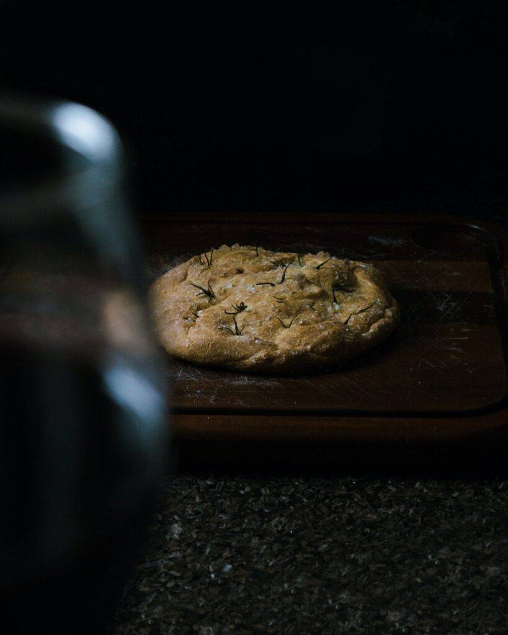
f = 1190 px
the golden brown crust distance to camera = 1.168 m
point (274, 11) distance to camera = 1.520 m
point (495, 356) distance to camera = 1.153 m
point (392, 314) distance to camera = 1.181 m
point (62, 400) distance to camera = 0.620 m
